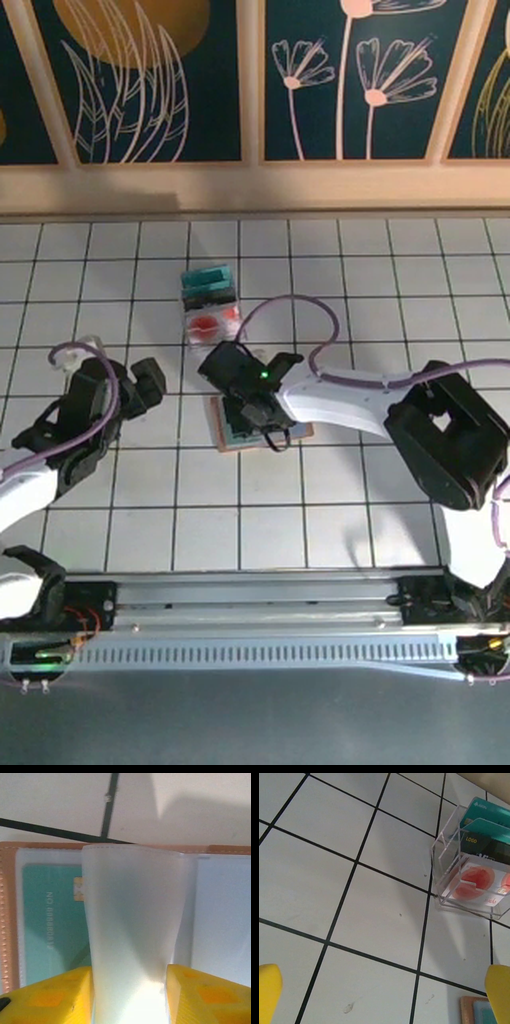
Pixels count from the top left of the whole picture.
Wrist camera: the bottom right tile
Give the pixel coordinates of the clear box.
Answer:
[480,856]

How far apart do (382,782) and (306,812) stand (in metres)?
0.140

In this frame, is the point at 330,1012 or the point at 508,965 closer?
the point at 330,1012

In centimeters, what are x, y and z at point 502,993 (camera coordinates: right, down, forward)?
(4.8, 3.8, 8.4)

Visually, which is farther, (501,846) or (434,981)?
(501,846)

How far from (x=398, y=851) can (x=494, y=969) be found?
0.209 m

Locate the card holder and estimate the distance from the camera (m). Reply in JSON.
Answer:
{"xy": [478, 880], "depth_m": 0.250}

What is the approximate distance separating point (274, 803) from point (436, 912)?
0.229 m

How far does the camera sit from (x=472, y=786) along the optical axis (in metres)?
0.417

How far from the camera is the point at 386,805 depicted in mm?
301

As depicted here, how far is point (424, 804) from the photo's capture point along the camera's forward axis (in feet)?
1.103

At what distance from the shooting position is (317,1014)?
0.551 ft

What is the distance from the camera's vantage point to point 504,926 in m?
0.293

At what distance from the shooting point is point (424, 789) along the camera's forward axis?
13.87 inches

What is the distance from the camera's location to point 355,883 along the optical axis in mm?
231

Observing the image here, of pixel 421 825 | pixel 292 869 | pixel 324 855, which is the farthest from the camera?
pixel 421 825

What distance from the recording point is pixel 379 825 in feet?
0.920

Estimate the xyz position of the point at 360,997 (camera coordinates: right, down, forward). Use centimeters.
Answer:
(-2.2, 9.0, 18.6)

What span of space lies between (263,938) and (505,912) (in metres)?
0.310
